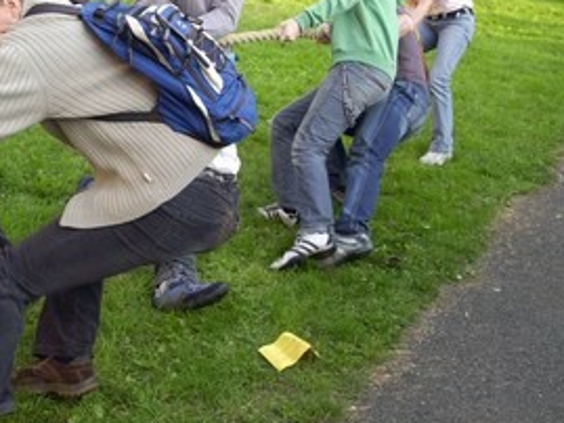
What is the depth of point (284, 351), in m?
4.098
